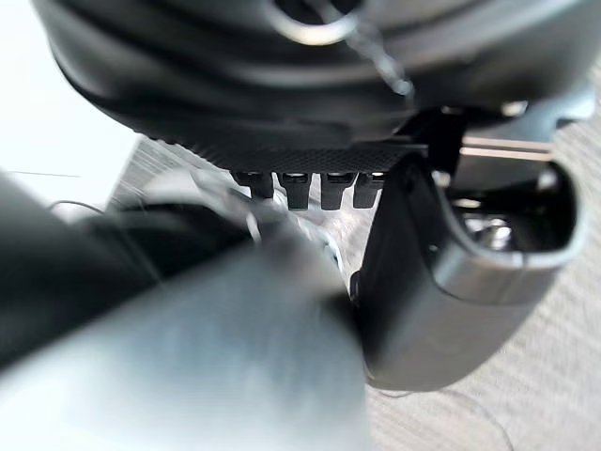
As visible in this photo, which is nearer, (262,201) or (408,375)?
(408,375)

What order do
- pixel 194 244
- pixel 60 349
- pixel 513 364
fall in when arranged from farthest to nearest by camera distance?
pixel 513 364, pixel 194 244, pixel 60 349

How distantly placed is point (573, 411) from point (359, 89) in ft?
3.510

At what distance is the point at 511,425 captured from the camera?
73.9cm

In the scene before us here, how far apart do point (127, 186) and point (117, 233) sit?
0.740m

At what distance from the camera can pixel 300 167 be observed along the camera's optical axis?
0.082 m

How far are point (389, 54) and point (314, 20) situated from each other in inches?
0.44

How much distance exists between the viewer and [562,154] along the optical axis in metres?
0.610

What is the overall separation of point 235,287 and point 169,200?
0.072 meters

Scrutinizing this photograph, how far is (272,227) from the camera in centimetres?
13.5

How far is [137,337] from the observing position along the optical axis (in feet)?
0.147

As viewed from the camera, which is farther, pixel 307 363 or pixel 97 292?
pixel 307 363

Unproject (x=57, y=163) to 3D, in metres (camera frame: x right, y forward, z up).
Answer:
(-0.449, 0.487, 0.135)

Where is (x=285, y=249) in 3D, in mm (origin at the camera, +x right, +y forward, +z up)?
(-10, 102, -3)

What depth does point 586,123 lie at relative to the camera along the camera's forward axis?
0.597 meters

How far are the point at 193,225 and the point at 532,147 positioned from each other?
0.251 feet

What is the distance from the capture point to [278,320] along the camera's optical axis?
7.3cm

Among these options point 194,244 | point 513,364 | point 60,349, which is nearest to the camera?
point 60,349

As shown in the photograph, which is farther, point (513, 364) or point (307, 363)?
point (513, 364)

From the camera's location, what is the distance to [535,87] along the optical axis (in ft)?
0.128

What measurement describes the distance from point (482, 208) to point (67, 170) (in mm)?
677

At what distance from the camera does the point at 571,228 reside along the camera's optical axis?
4.1 centimetres

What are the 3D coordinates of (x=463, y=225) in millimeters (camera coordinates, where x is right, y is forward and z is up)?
(24, 45, 2)
